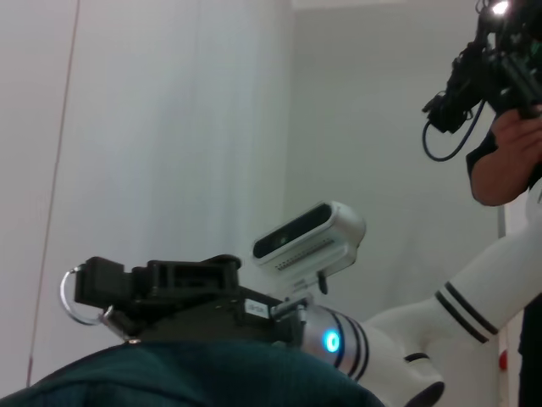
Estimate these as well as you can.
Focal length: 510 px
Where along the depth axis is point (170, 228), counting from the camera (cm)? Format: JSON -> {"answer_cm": 87.5}
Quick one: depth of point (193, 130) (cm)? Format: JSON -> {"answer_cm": 94.8}
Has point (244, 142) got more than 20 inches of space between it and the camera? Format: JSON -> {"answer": true}
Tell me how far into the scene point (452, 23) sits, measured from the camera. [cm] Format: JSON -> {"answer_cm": 150.7}
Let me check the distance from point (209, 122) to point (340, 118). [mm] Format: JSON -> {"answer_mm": 604}
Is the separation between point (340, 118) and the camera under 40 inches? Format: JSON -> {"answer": false}
